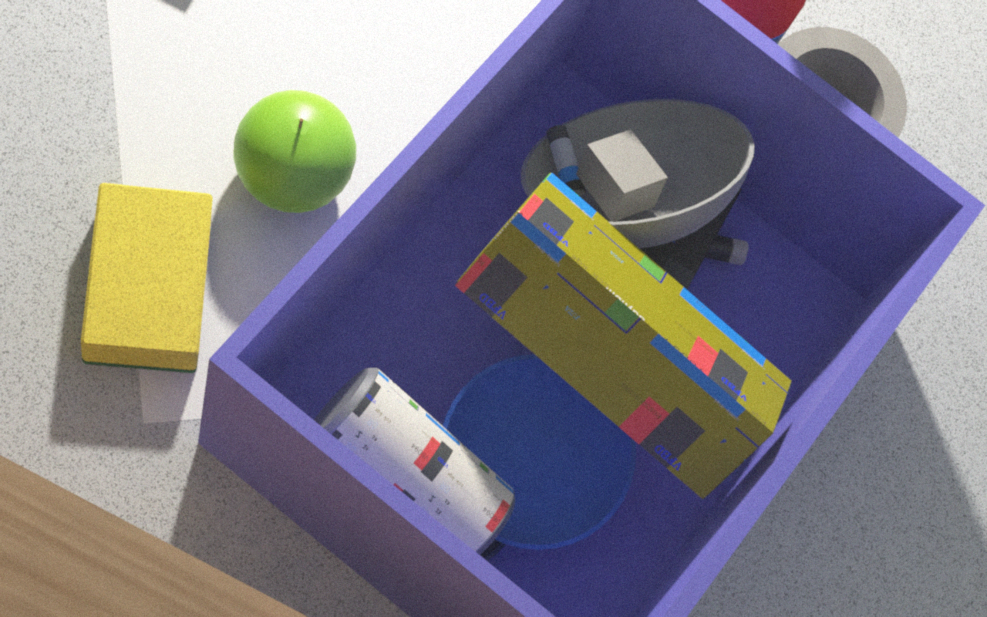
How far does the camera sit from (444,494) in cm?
107.6

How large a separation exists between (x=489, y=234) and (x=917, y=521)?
0.357 m

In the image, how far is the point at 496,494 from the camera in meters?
1.092

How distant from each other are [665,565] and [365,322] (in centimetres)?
25.9

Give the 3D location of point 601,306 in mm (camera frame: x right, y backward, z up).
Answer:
(64, -1075, 1)

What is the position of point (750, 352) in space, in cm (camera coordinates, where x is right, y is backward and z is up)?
(16.0, -113.0, -2.7)

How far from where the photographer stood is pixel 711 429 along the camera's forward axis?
1085mm

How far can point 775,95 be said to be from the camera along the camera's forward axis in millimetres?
1188

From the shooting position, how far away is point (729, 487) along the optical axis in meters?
1.200

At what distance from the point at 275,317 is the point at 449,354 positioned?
0.209 metres

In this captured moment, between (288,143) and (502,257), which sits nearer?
(502,257)

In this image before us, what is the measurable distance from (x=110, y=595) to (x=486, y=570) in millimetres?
220

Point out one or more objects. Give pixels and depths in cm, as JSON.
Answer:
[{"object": "block", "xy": [621, 175], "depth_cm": 117.7}, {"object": "bowl", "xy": [544, 451], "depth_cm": 118.5}]

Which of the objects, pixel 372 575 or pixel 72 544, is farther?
pixel 372 575

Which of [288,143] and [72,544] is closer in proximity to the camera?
[72,544]

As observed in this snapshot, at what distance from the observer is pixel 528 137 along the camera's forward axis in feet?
4.255

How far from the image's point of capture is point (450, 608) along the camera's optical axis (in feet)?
3.570

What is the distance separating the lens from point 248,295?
1.219 metres
